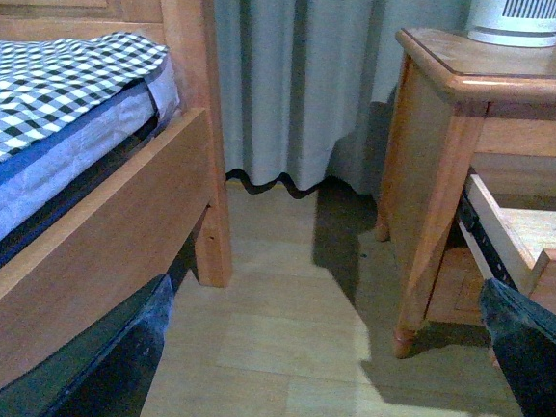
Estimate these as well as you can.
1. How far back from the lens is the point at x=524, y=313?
8.2 centimeters.
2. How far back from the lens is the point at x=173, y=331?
72.8 centimeters.
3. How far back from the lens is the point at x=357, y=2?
88.3 centimeters.
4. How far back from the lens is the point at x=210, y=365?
66.9 centimeters.
